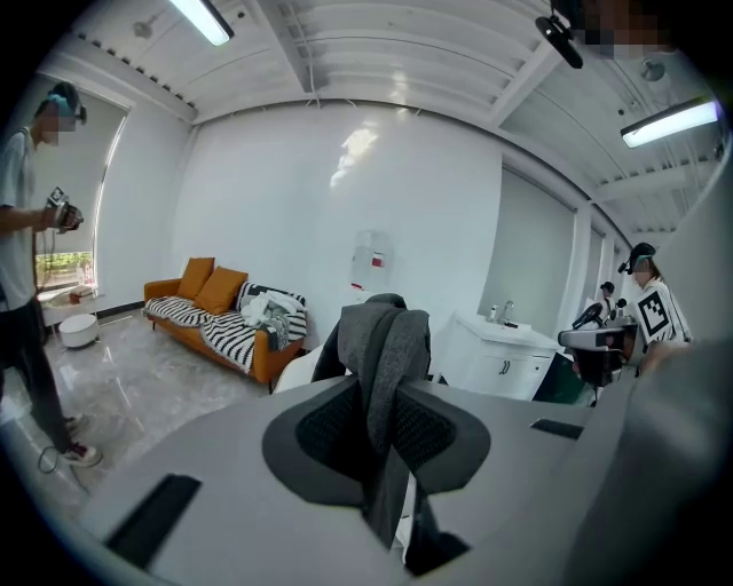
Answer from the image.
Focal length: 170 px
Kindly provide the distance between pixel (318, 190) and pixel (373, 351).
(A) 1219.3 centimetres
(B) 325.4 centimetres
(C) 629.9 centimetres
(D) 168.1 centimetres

D

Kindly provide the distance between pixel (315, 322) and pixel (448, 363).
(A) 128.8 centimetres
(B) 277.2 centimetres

A

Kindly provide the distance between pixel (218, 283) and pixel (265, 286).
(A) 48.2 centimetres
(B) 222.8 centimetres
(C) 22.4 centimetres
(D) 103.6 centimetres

A

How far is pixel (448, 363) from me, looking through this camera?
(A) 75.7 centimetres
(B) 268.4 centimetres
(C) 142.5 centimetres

C

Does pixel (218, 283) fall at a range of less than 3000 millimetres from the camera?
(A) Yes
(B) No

A

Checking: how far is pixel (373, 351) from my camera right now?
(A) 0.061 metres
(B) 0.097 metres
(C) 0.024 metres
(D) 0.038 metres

B

